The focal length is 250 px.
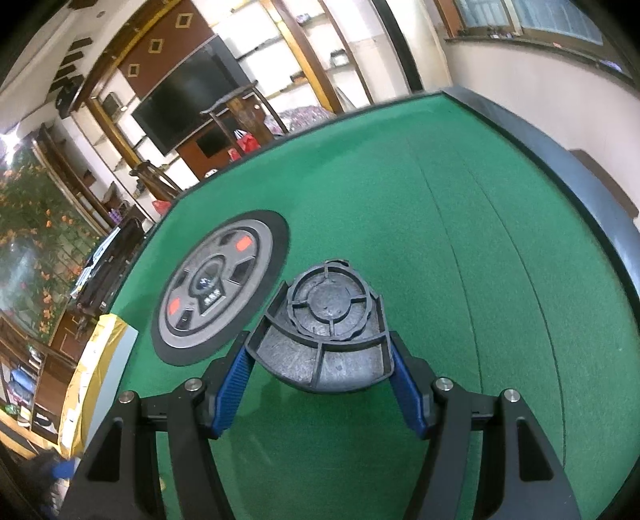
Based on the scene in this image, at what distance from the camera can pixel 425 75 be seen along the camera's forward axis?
3.748 feet

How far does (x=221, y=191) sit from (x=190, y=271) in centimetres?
25.7

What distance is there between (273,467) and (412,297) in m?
0.14

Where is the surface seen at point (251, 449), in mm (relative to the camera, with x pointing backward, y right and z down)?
(-130, -46, 121)

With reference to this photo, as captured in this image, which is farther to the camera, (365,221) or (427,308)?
(365,221)

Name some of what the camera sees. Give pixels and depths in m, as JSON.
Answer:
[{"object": "round grey disc", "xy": [218, 286], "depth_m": 0.263}, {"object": "table", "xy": [459, 223], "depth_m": 0.173}]

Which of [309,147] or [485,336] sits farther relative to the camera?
[309,147]

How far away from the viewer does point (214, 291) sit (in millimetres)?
262

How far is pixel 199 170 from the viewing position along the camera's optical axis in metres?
2.31

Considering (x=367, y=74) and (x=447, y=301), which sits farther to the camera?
(x=367, y=74)

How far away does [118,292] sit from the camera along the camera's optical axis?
0.47 meters

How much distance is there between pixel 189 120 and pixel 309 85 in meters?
1.16

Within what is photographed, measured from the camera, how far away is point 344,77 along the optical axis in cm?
153.6

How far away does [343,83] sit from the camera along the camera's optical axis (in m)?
1.58

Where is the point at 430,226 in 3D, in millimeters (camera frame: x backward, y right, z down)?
(-186, 91, -36)

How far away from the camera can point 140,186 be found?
7.716 ft

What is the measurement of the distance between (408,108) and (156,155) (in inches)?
111.69

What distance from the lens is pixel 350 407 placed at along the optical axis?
0.418 ft
